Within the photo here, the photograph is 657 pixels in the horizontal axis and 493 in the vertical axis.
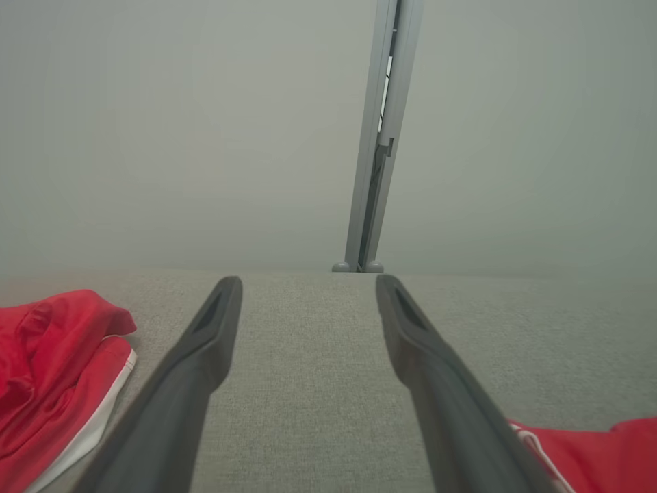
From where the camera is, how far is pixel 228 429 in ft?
0.670

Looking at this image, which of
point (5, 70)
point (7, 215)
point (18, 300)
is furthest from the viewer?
point (7, 215)

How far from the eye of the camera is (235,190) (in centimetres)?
63.8

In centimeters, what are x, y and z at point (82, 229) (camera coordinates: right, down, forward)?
(-49.0, -3.6, 64.3)

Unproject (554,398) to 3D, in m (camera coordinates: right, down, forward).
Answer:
(0.172, 0.115, 0.250)

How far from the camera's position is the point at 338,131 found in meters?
0.610

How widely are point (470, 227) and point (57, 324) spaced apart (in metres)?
0.704

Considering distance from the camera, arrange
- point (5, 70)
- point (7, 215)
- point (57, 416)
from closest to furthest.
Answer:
1. point (57, 416)
2. point (5, 70)
3. point (7, 215)

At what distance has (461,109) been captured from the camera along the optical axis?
2.028ft

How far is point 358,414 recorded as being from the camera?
223 millimetres

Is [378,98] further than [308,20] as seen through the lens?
Yes

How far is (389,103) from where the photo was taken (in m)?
0.607

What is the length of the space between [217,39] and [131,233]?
0.394m

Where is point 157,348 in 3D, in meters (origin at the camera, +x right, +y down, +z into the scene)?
(-0.140, 0.083, 0.265)

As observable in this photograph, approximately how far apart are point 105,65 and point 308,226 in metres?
0.440

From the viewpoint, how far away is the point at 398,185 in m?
0.674

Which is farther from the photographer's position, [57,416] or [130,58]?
[130,58]

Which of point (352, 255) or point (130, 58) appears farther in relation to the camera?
point (352, 255)

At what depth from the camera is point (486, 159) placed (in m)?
0.657

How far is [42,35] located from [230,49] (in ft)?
0.981

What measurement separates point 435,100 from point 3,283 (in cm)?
68.8

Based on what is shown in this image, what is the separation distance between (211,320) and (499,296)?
0.398 m

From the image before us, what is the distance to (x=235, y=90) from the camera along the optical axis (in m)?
0.567
